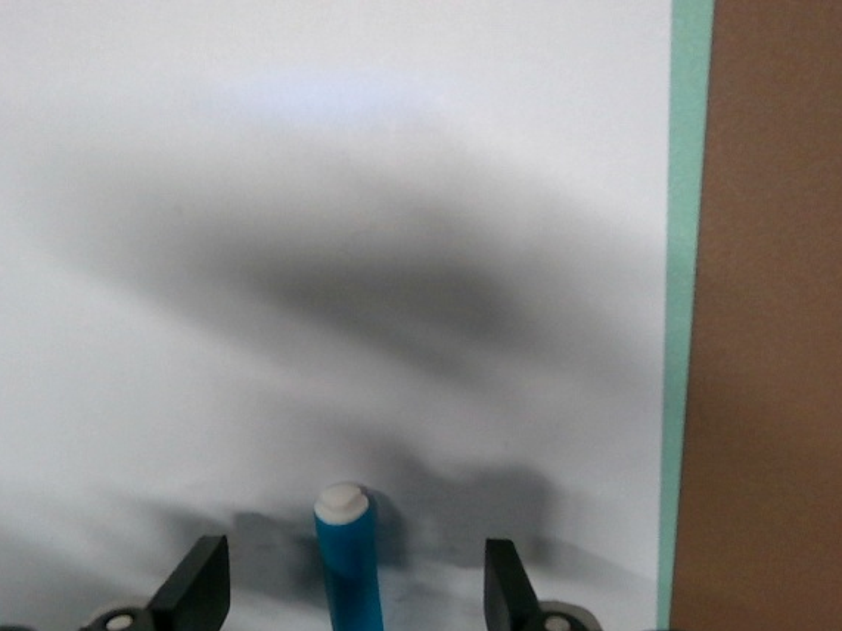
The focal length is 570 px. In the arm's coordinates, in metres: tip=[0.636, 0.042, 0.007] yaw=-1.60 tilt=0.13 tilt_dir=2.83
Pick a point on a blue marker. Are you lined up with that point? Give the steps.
Blue marker: at (353, 611)
Spot straight below the gripper: (361, 564)
Gap right in the image ≈ -0.003 m
Gap up in the image ≈ -0.013 m
Image right, in the arm's axes = (cos(yaw), sin(yaw)) = (cos(-1.60), sin(-1.60)) = (-0.029, -1.000)
Image up, in the arm's axes = (-sin(yaw), cos(yaw)) = (1.000, -0.029)
Move = gap right × image right + gap up × image up = -0.003 × (-0.029, -1.000) + (-0.013) × (1.000, -0.029) = (-0.013, 0.003) m
New position = tip + move = (0.636, 0.042) + (-0.013, 0.003) = (0.623, 0.045) m
Distance to move = √((-0.013)² + 0.003²) = 0.013 m
Lined up (within 0.02 m)? 0.013 < 0.02, so yes
